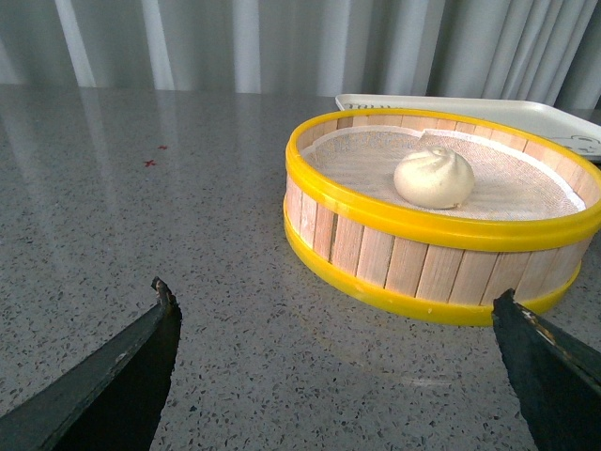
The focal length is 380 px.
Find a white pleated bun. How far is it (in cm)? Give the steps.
Position in the image: (434, 178)
Endpoints: (393, 178), (474, 178)
Apparent size = 474 - 393 = 81 px
True size: about 5.7 cm
Distance from the camera = focal length * true size / apparent size = 380 * 5.7 / 81 = 26.7 cm
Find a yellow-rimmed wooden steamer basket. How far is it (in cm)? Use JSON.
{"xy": [413, 264], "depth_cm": 20.1}
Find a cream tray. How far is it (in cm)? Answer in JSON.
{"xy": [526, 115], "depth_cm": 66.7}
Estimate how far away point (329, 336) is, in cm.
20.3
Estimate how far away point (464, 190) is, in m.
0.268
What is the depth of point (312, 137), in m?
0.321
